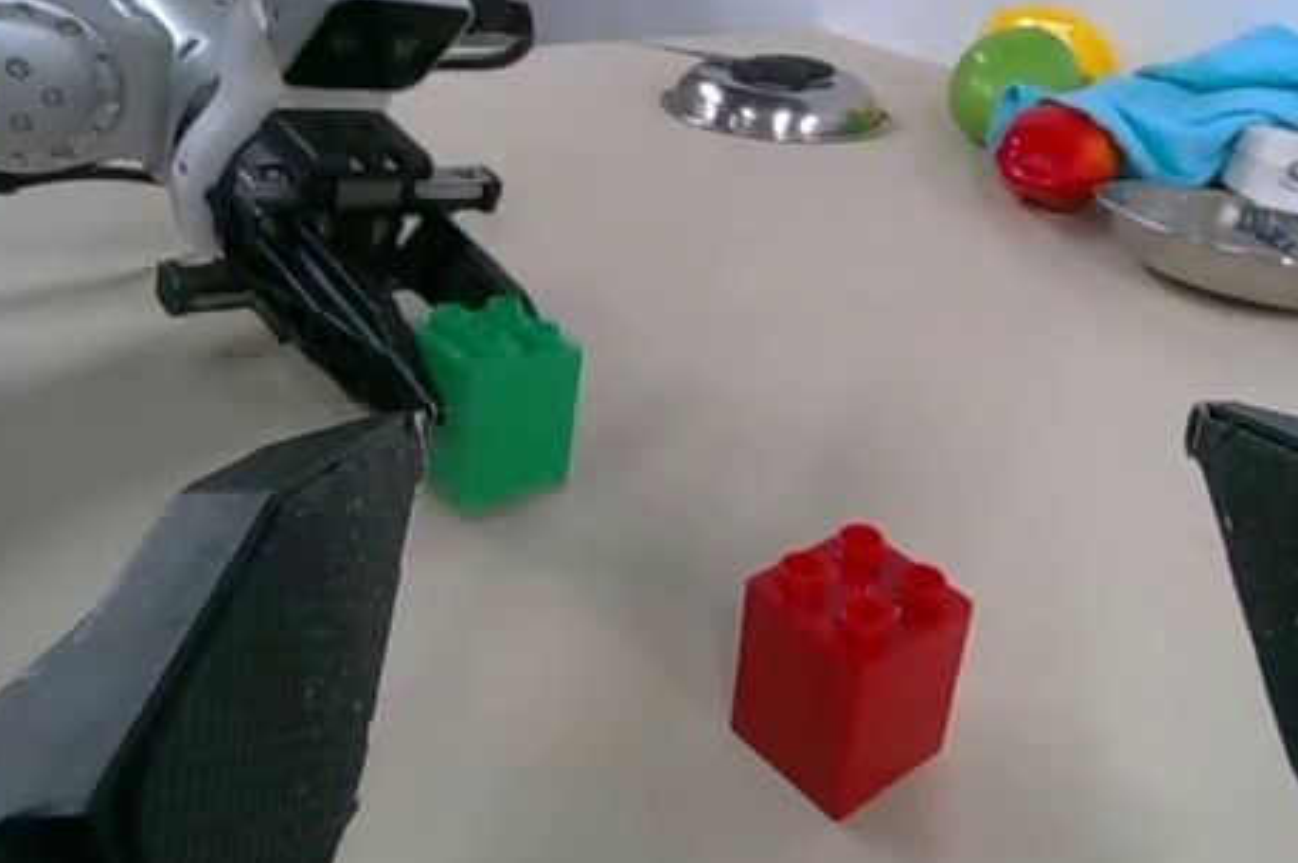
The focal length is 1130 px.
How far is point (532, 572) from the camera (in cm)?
27.9
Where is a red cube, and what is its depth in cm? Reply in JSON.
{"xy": [853, 665], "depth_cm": 20.5}
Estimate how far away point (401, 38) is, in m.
0.298
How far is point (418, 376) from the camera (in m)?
0.289
